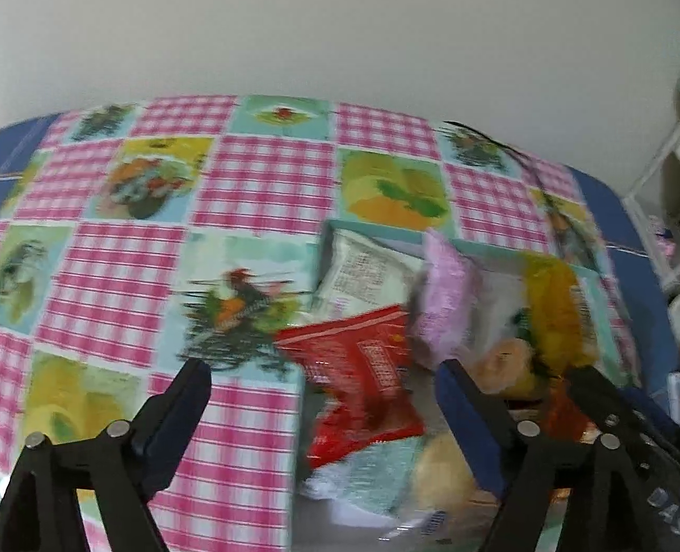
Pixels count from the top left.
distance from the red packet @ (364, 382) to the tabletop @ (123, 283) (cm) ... 20
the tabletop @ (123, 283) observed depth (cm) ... 21
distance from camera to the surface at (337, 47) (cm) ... 32
